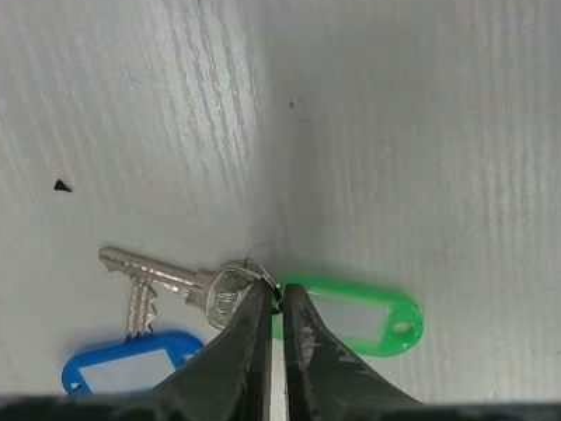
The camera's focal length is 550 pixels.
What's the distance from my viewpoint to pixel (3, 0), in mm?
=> Approx. 128 millimeters.
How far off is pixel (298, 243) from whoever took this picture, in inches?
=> Approx. 5.8 inches.
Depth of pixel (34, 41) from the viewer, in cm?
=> Approx. 13.1 centimeters.
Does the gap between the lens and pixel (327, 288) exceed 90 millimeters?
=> Yes.
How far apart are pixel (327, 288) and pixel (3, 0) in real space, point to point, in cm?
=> Approx. 10.8 centimeters.
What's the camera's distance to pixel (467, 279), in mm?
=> Approx. 148 millimeters.
